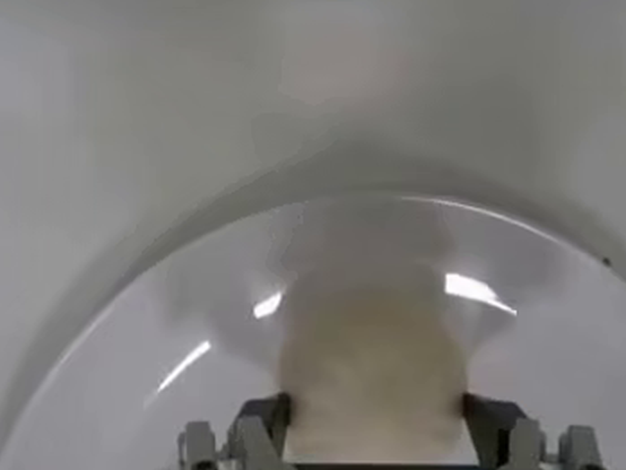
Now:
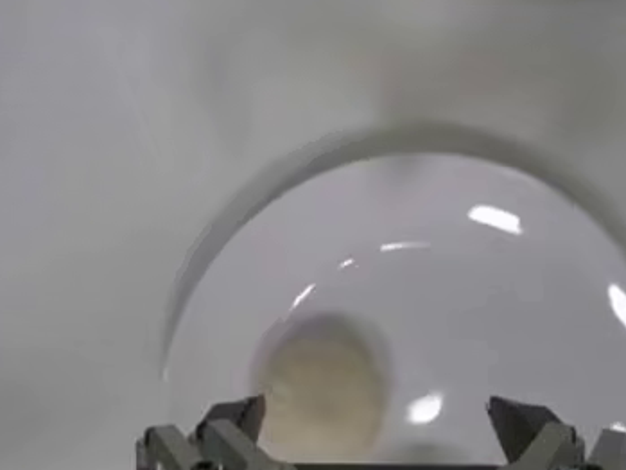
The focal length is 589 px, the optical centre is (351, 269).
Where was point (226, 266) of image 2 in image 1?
[50, 443]
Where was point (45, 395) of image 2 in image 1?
out of view
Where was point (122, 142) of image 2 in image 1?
out of view
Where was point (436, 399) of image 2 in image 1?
out of view
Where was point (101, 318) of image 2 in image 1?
out of view
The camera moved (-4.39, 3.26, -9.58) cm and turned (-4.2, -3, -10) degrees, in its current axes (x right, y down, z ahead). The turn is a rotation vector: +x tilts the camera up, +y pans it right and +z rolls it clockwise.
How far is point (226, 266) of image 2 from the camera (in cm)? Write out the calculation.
Same point in image 1: (50, 443)
Lens distortion: small
Corrected for the turn = (50, 443) rotated by (4.2, 3, 10) degrees = (71, 344)
Disparity in x = 71 − 226 = -155 px
Pixels from centre = 71 − 351 = -280 px
Depth = (focal length × move right − pixels from centre × move ahead) / disparity = (589 × (-4.39) − (-280) × (-9.58)) / (-155) = (-2585.71 − 2682.4) / (-155) = -5268.11 / (-155) = 34.0 cm
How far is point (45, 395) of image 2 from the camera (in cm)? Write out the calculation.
Same point in image 1: out of view, so can't triangulate
Depth by eye ≈ 34.4 cm
